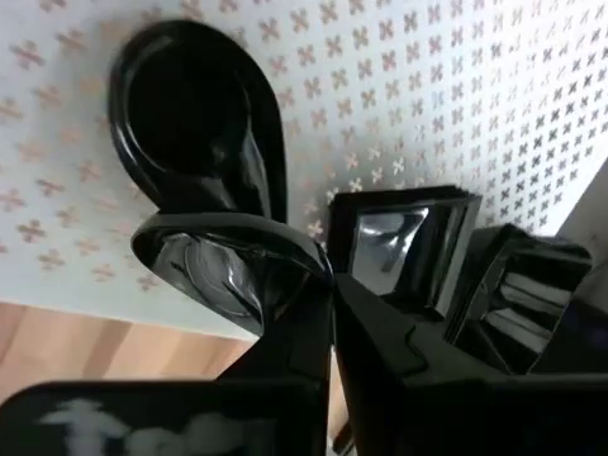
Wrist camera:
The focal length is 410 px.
* **the spot at pixel x=124, y=300 distance from lens:** 14.7 cm
* **range to the spot at pixel x=117, y=131:** 12.0 cm
* **further back: the spot at pixel x=576, y=251 or the spot at pixel x=438, y=71:** the spot at pixel x=576, y=251
* **the spot at pixel x=19, y=346 distance from lens:** 29.3 cm
* **camera depth of the spot at pixel x=265, y=72:** 13.7 cm
* **the spot at pixel x=177, y=98 depth from viewpoint:** 12.2 cm
* **distance the spot at pixel x=265, y=72 to the spot at pixel x=124, y=300:** 9.4 cm
